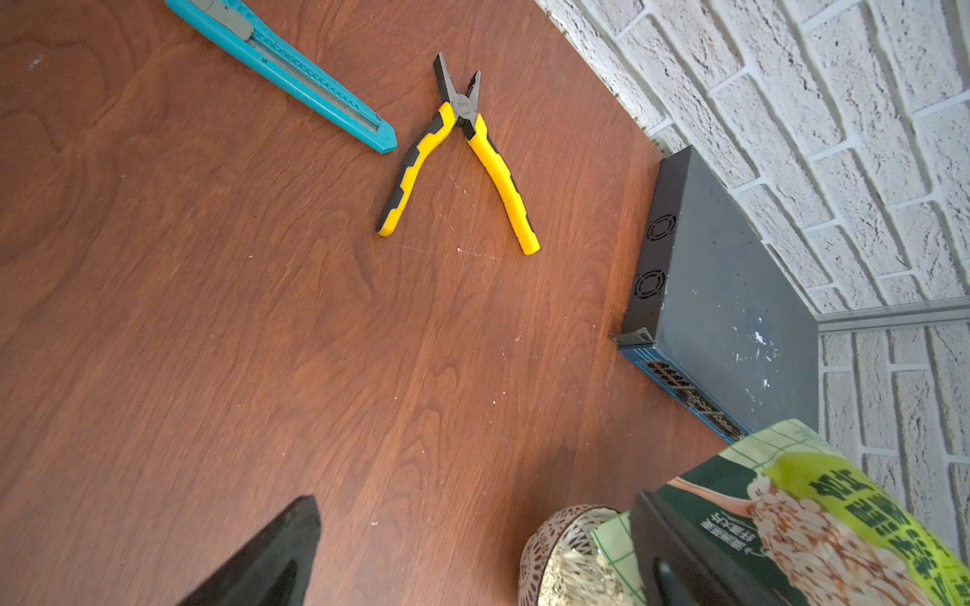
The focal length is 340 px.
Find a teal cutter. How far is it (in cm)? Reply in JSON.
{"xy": [224, 21], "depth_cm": 20.5}
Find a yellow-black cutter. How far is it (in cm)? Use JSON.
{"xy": [459, 106], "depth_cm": 28.8}
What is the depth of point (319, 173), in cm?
23.5
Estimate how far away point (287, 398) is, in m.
0.207
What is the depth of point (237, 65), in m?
0.218
